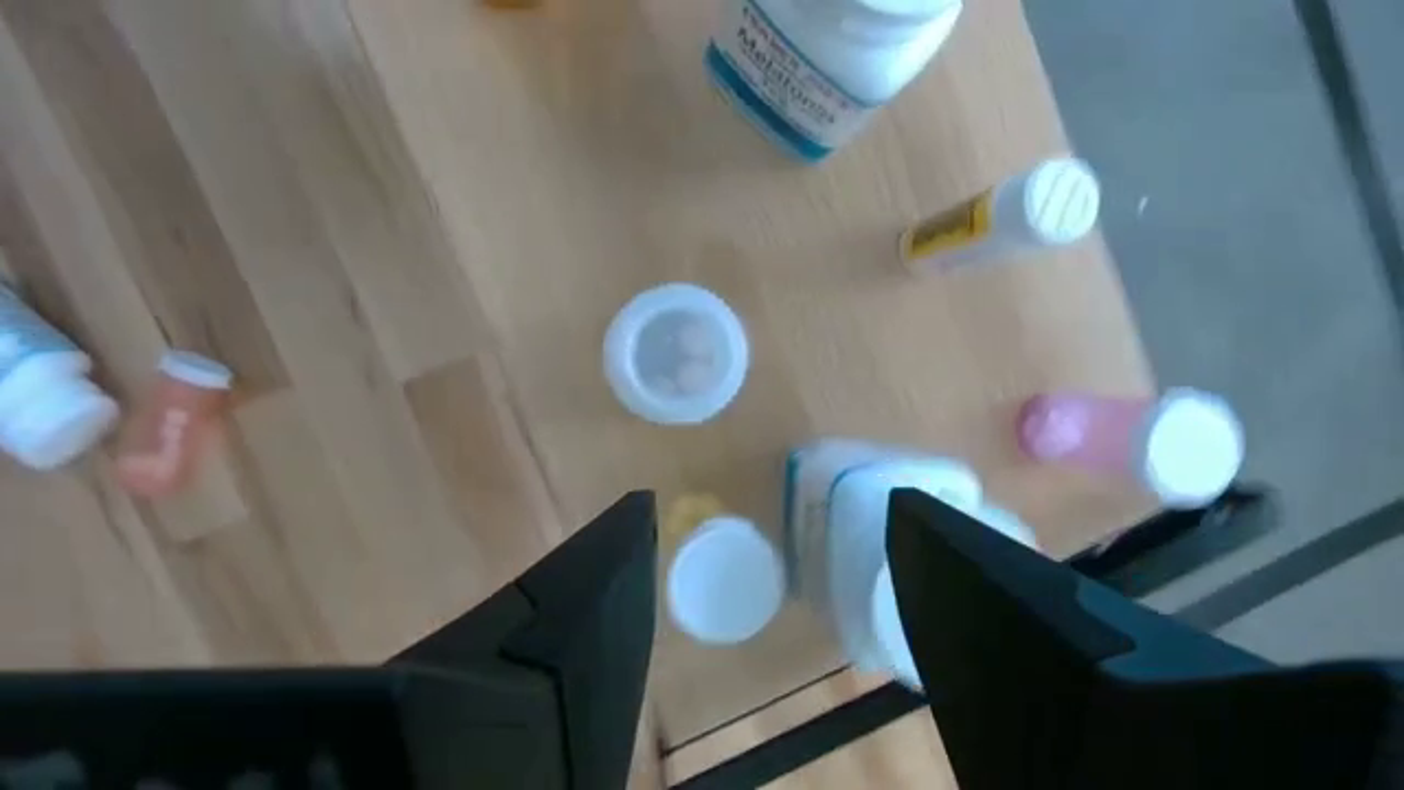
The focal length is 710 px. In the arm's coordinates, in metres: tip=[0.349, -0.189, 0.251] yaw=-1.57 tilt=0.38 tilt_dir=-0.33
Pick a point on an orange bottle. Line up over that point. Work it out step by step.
Orange bottle: pixel (172, 426)
Going straight down, the gripper lands at: (704, 456)
Error right in the image ≈ -0.235 m
Error up in the image ≈ 0.004 m
Image right, in the arm's axes = (cos(yaw), sin(yaw)) = (cos(-1.57), sin(-1.57)) = (0.001, -1.000)
Image up, in the arm's axes = (-sin(yaw), cos(yaw)) = (1.000, 0.001)
Move = error right × image right + error up × image up = -0.235 × (0.001, -1.000) + 0.004 × (1.000, 0.001) = (0.004, 0.235) m
Target = tip + move = (0.349, -0.189) + (0.004, 0.235) = (0.353, 0.046) m
Distance to move = √(0.004² + 0.235²) = 0.235 m
Already lined up (within 0.02 m)? 0.235 ≥ 0.02, so no
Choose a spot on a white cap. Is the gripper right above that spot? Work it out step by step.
White cap: pixel (674, 339)
Going straight down, the gripper lands at: (704, 456)
Error right in the image ≈ -0.013 m
Error up in the image ≈ 0.031 m
Image right, in the arm's axes = (cos(yaw), sin(yaw)) = (cos(-1.57), sin(-1.57)) = (0.001, -1.000)
Image up, in the arm's axes = (-sin(yaw), cos(yaw)) = (1.000, 0.001)
Move = error right × image right + error up × image up = -0.013 × (0.001, -1.000) + 0.031 × (1.000, 0.001) = (0.031, 0.013) m
Target = tip + move = (0.349, -0.189) + (0.031, 0.013) = (0.380, -0.176) m
Distance to move = √(0.031² + 0.013²) = 0.034 m
Lined up (within 0.02 m)? 0.034 ≥ 0.02, so no
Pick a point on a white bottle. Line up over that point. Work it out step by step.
White bottle: pixel (812, 58)
Going straight down, the gripper lands at: (704, 456)
Error right in the image ≈ 0.019 m
Error up in the image ≈ 0.097 m
Image right, in the arm's axes = (cos(yaw), sin(yaw)) = (cos(-1.57), sin(-1.57)) = (0.001, -1.000)
Image up, in the arm's axes = (-sin(yaw), cos(yaw)) = (1.000, 0.001)
Move = error right × image right + error up × image up = 0.019 × (0.001, -1.000) + 0.097 × (1.000, 0.001) = (0.097, -0.019) m
Target = tip + move = (0.349, -0.189) + (0.097, -0.019) = (0.446, -0.208) m
Distance to move = √(0.097² + (-0.019)²) = 0.099 m
Already lined up (within 0.02 m)? 0.099 ≥ 0.02, so no
